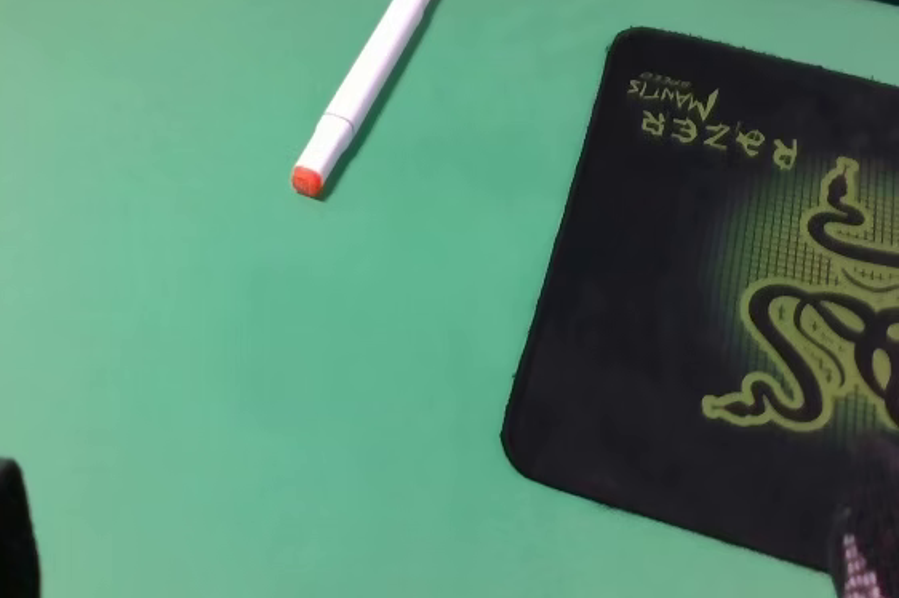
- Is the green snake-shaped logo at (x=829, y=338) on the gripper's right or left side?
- right
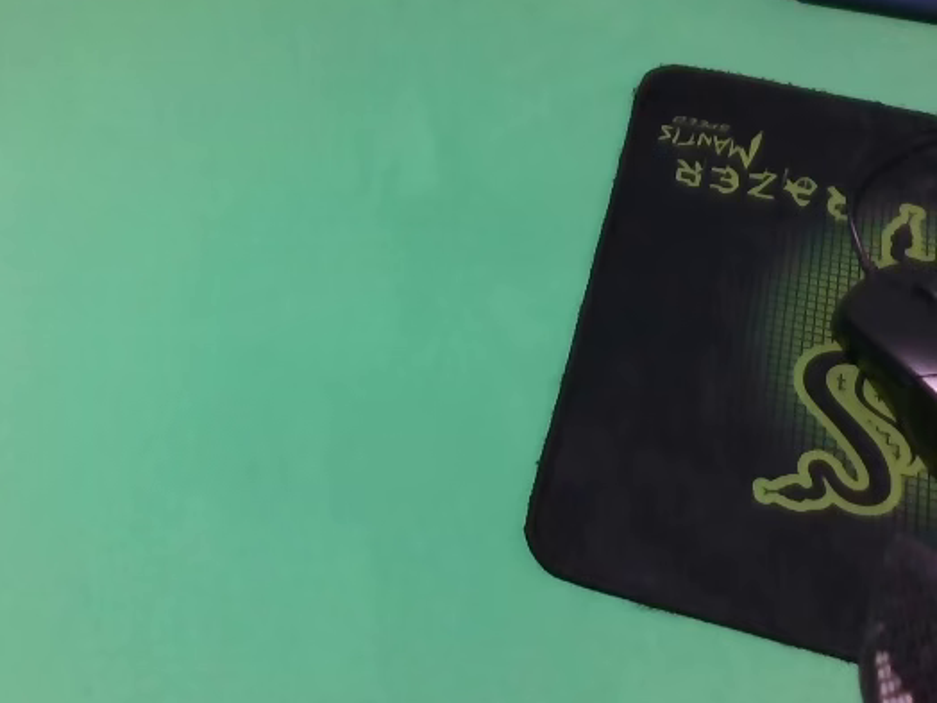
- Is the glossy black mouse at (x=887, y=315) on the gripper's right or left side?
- right
